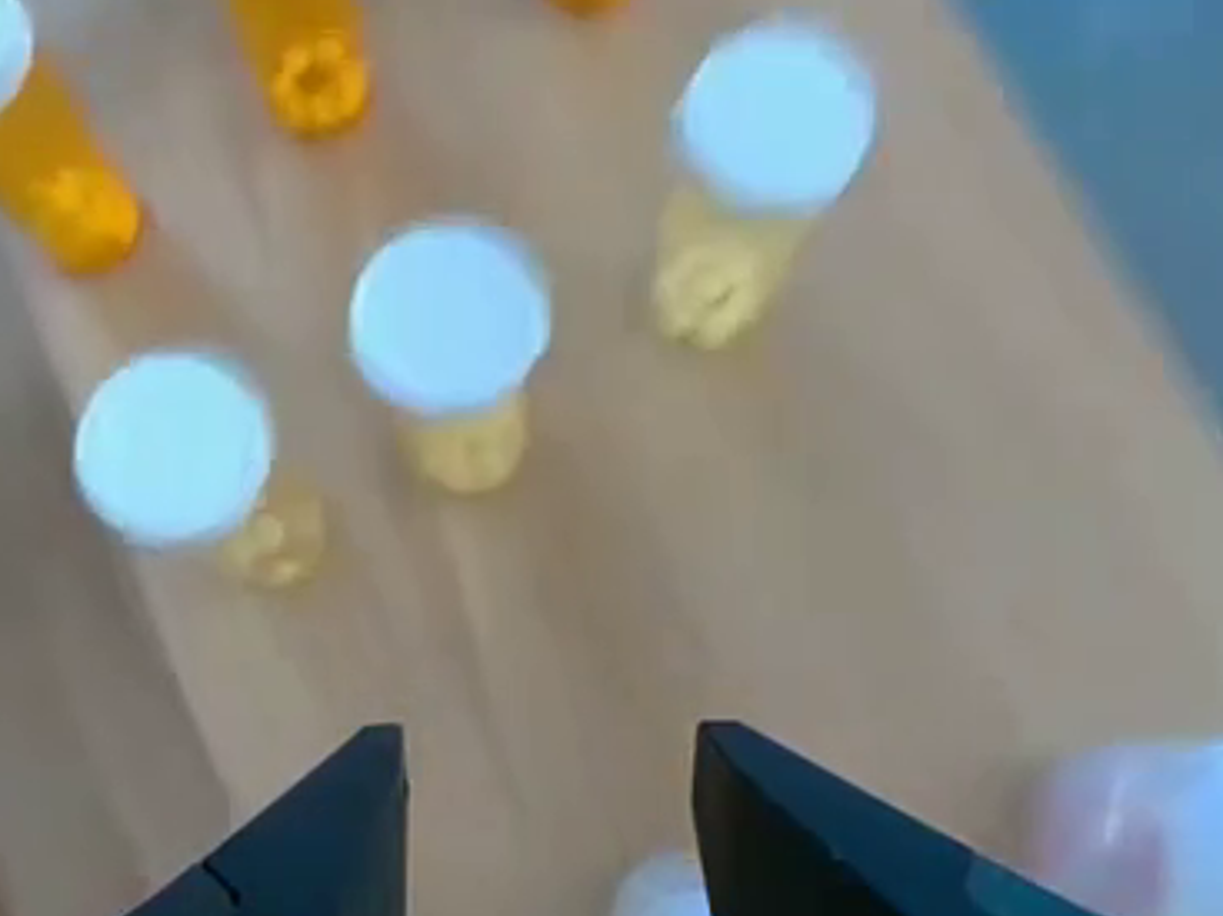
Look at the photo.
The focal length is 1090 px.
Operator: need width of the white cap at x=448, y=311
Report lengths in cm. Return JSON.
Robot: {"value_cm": 2.7}
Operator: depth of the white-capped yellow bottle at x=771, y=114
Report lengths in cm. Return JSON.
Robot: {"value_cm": 14.8}
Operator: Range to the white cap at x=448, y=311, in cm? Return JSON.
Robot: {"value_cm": 14.6}
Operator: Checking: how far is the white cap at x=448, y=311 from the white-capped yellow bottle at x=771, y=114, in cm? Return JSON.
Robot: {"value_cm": 5.2}
